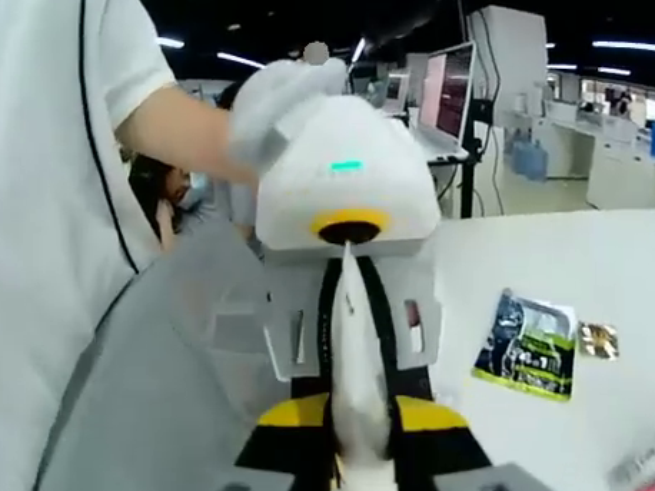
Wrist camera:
Operator: Depth of the sachet at (529, 345) from the viewer? Tell me briefly.
Robot: About 27.2cm from the camera.
Operator: distance from the sachet at (529, 345) to pixel (336, 252)? Tell me briefly.
Robot: Best guess: 28.3cm.
Operator: the depth at pixel (505, 166)? Tell me briefly.
Robot: The camera is 323.2cm from pixel (505, 166).
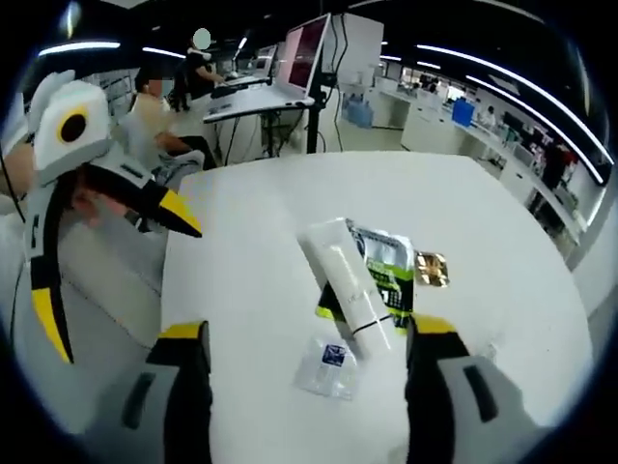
Operator: Depth of the gold sachet at (431, 268) from the viewer? Tell me briefly.
Robot: About 25.9cm from the camera.
Operator: distance from the packet at (392, 274) to pixel (434, 225)? Tell me briefly.
Robot: Best guess: 16.2cm.
Operator: the depth at the packet at (392, 274)? Tell me briefly.
Robot: The camera is 24.9cm from the packet at (392, 274).
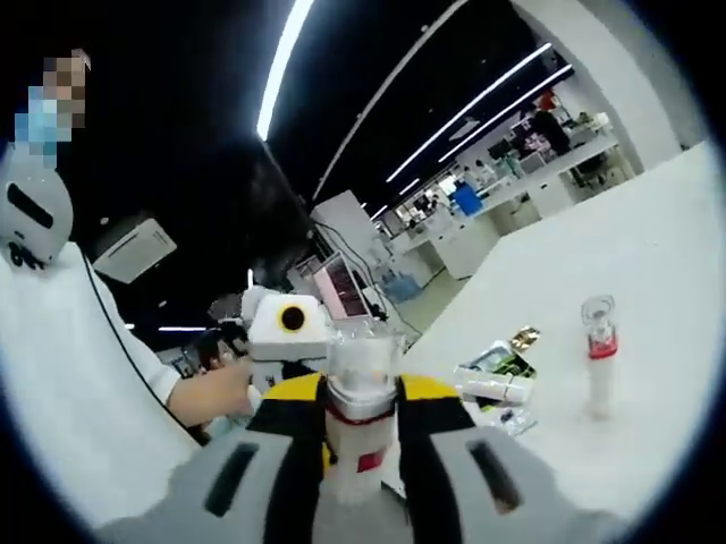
Operator: Depth of the white tube at (494, 389) from the viewer? Tell me briefly.
Robot: About 30.8cm from the camera.
Operator: distance from the white tube at (494, 389) to pixel (174, 356)? Tell me briefly.
Robot: Best guess: 620.3cm.
Operator: the depth at pixel (557, 184)? Tell me briefly.
Robot: The camera is 150.7cm from pixel (557, 184).
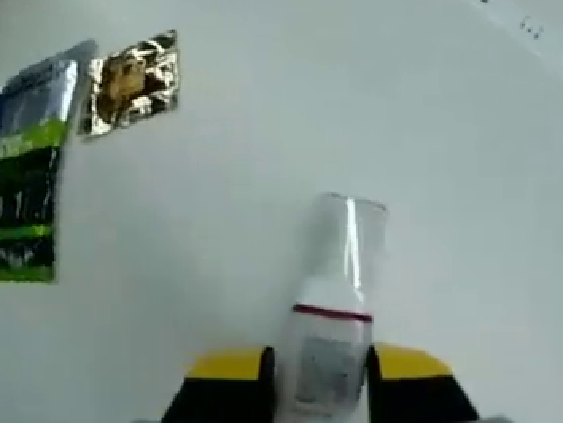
Operator: Depth of the white table at (485, 236) from the viewer? Tell me briefly.
Robot: About 12.8cm from the camera.
Operator: distance from the white table at (485, 236) to pixel (223, 299)? Tell me briefly.
Robot: Best guess: 11.7cm.
Operator: the depth at pixel (322, 178)? Tell me briefly.
Robot: The camera is 14.2cm from pixel (322, 178).
